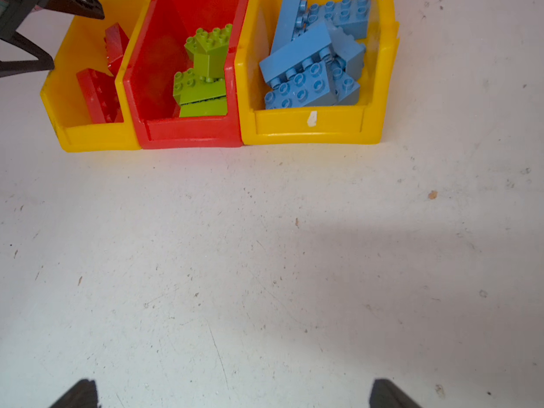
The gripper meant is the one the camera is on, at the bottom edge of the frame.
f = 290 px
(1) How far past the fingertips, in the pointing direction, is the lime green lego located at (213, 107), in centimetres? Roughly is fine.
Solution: 26 centimetres
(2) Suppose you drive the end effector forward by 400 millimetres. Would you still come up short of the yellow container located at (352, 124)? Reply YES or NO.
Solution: NO
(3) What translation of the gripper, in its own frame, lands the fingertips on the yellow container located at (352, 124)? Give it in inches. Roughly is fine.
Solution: Right: 4 inches, then up: 2 inches, then forward: 7 inches
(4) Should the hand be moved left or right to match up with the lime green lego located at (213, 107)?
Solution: Left
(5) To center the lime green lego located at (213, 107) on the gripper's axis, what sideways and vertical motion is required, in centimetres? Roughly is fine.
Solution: Left: 1 centimetre, then up: 5 centimetres
